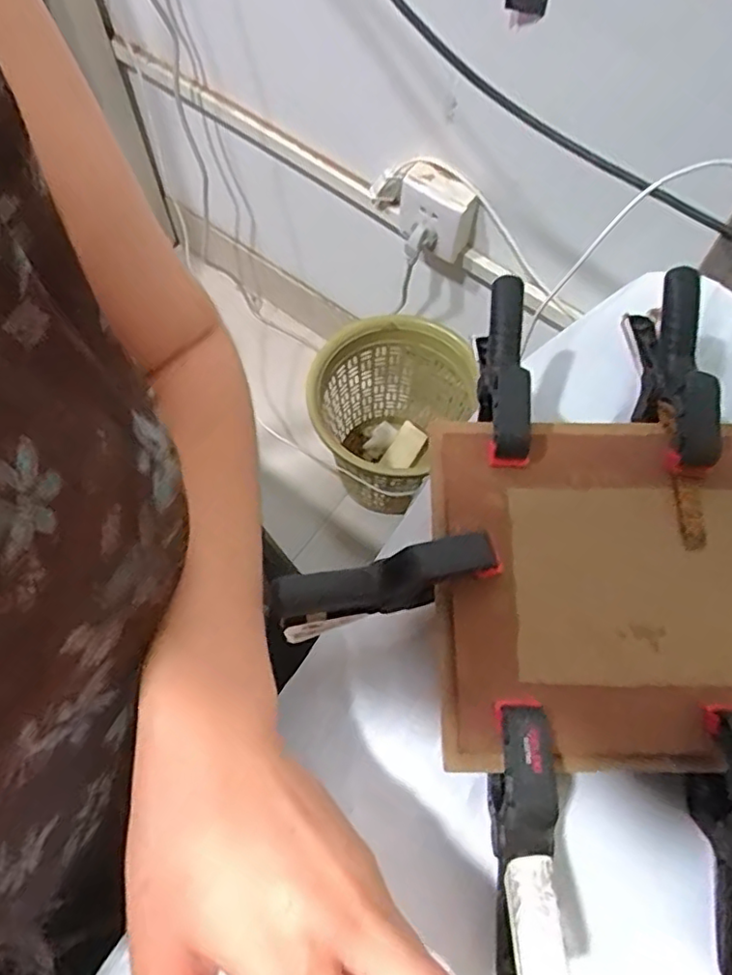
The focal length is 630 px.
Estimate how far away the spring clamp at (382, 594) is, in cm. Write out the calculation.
Edges: (267, 616), (496, 559)
Real span ≈ 11.4 cm
Apparent span = sqrt((496 - 267)^2 + (616 - 559)^2) = 236 px
Depth = focal length * real span / apparent span = 630 * 11.4 / 236 = 30.4 cm
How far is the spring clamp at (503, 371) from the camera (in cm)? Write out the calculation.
Edges: (502, 275), (507, 466)
Real span ≈ 10.9 cm
Apparent span = sqrt((507 - 502)^2 + (466 - 275)^2) = 191 px
Depth = focal length * real span / apparent span = 630 * 10.9 / 191 = 36.0 cm
